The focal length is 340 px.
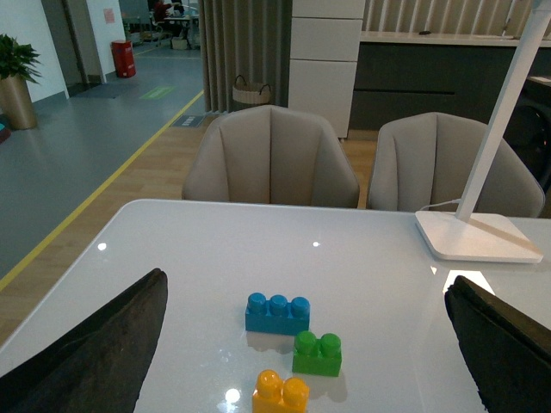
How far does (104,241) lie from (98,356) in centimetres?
74.2

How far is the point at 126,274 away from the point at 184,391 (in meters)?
0.279

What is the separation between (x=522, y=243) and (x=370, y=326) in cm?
43.0

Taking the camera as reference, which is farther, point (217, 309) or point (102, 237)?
point (102, 237)

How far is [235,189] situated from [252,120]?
20.1 centimetres

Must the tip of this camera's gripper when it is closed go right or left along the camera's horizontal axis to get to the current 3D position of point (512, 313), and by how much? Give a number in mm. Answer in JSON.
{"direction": "right", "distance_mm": 47}

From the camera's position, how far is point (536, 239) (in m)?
0.761

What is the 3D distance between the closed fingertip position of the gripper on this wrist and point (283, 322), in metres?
0.423

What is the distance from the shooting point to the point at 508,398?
77 mm

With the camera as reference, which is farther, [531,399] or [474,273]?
[474,273]

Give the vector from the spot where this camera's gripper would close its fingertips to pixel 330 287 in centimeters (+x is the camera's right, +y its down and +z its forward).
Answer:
(9.0, 11.7, 51.5)

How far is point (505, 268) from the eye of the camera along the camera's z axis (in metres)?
0.678

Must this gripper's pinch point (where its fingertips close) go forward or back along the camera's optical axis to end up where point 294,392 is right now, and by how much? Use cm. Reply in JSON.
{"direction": "forward", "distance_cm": 27.7}

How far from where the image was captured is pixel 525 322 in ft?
0.253

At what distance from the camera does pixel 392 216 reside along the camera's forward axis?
83.4 centimetres

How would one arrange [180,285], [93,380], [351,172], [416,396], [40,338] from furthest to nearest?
[351,172] > [180,285] > [40,338] > [416,396] > [93,380]

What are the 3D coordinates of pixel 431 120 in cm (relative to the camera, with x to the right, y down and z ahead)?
(44.7, -25.6, 97.2)

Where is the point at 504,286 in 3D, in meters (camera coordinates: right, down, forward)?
(0.429, 0.142, 0.634)

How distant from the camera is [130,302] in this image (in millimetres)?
81

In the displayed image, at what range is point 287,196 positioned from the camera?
996 millimetres

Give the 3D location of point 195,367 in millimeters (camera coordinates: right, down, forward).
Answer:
(-110, 217, 472)

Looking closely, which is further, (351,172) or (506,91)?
(351,172)

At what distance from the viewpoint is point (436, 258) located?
0.700 metres

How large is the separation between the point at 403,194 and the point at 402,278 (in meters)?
0.385

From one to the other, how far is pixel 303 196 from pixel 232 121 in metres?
0.289

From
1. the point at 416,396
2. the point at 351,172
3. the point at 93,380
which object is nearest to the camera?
the point at 93,380

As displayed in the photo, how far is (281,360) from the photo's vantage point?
0.484 m
